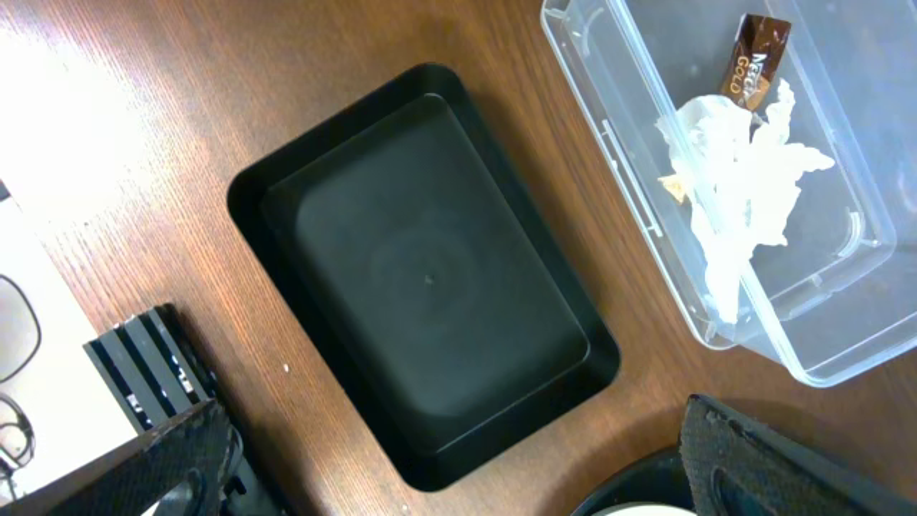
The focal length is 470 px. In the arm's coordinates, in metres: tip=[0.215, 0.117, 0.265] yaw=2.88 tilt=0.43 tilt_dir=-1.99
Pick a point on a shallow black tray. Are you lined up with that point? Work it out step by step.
Shallow black tray: pixel (387, 217)
Going straight down, the gripper lands at: (431, 290)
Error right in the image: about -0.035 m
Error up in the image: about 0.057 m
Image right, in the arm's axes = (cos(yaw), sin(yaw)) = (cos(2.88), sin(2.88)) = (-0.966, 0.259)
Image up, in the arm's axes = (-sin(yaw), cos(yaw)) = (-0.259, -0.966)
Move = error right * image right + error up * image up = -0.035 * (-0.966, 0.259) + 0.057 * (-0.259, -0.966) = (0.019, -0.064) m
Target = tip + move = (0.215, 0.117) + (0.019, -0.064) = (0.234, 0.053) m
Length of the move = sqrt(0.019^2 + (-0.064)^2) = 0.067 m
Lined up (within 0.02 m)? 0.067 >= 0.02, so no
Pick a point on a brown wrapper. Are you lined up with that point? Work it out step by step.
Brown wrapper: pixel (762, 35)
Going straight down, the gripper lands at: (431, 290)
Error right in the image: about 0.252 m
Error up in the image: about 0.201 m
Image right, in the arm's axes = (cos(yaw), sin(yaw)) = (cos(2.88), sin(2.88)) = (-0.966, 0.259)
Image up, in the arm's axes = (-sin(yaw), cos(yaw)) = (-0.259, -0.966)
Move = error right * image right + error up * image up = 0.252 * (-0.966, 0.259) + 0.201 * (-0.259, -0.966) = (-0.295, -0.129) m
Target = tip + move = (0.215, 0.117) + (-0.295, -0.129) = (-0.080, -0.012) m
Length of the move = sqrt((-0.295)^2 + (-0.129)^2) = 0.322 m
Lined up (within 0.02 m)? 0.322 >= 0.02, so no
